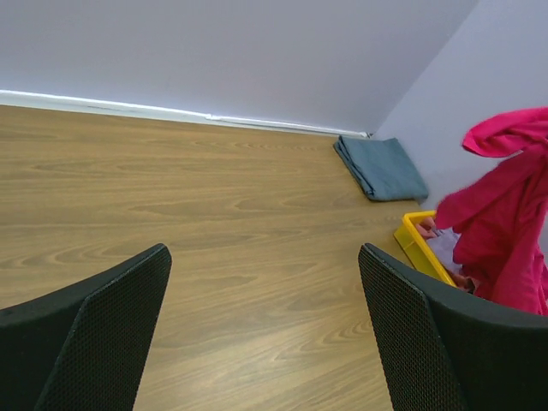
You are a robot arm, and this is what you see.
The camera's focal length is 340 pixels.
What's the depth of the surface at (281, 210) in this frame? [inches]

Looks like 27.0 in.

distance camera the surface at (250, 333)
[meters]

Its depth is about 0.495 m.

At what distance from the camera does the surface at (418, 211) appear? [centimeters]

That's 91.1 cm.

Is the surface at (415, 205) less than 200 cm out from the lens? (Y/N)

Y

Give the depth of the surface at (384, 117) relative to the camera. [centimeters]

The depth is 106.5 cm.

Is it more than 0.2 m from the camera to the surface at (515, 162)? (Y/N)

Y

